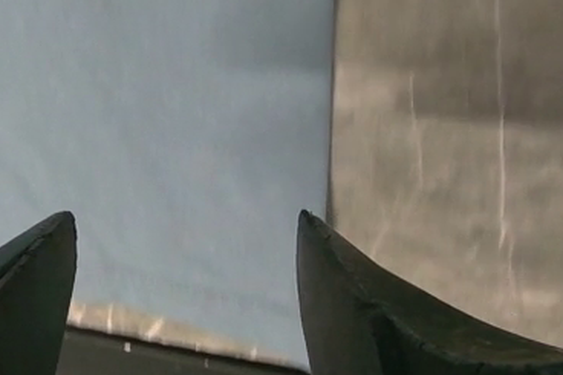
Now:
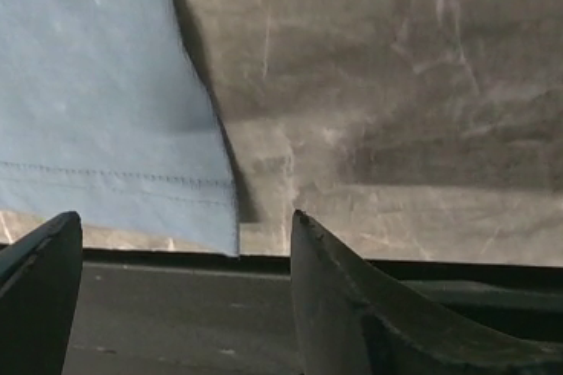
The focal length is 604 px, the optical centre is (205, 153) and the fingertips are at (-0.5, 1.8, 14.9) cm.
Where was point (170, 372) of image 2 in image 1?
out of view
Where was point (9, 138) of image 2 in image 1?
[155, 259]
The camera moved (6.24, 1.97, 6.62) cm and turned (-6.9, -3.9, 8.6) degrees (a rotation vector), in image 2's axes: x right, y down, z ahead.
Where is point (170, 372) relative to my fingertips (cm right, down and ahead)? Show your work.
In image 1: out of view, so can't triangulate
Depth ≈ 27.4 cm
Right of the camera = (x - centre x) * depth / focal length = (170 - 205) * 27.4 / 604 = -1.6 cm
Down from the camera = (y - centre y) * depth / focal length = (372 - 153) * 27.4 / 604 = 9.9 cm
Offset = (right, down, depth) - fingertips = (-1.6, 9.9, 27.4) - (-0.5, 1.8, 14.9) = (-1.1, 8.1, 12.5) cm
Between the fingers? no
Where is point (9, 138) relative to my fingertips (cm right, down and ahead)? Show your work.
In image 1: (155, 259)
Lens distortion: small
Without the rotation = (155, 259) rotated by (6.9, 3.9, -8.6) degrees = (207, 188)
Parallax in x = 207 - 9 = 198 px
Pixels from centre = 207 - 205 = 2 px
Depth = (focal length * move right - pixels from centre * move ahead) / parallax = (604 * 6.24 - 2 * 6.62) / 198 = (3768.96 - 13.24) / 198 = 3755.72 / 198 = 19.0 cm
Right of the camera = (x - centre x) * depth / focal length = (9 - 205) * 19.0 / 604 = -6.2 cm
Down from the camera = (y - centre y) * depth / focal length = (138 - 153) * 19.0 / 604 = -0.5 cm
Offset = (right, down, depth) - fingertips = (-6.2, -0.5, 19.0) - (-0.5, 1.8, 14.9) = (-5.7, -2.3, 4.1) cm
Between the fingers? no
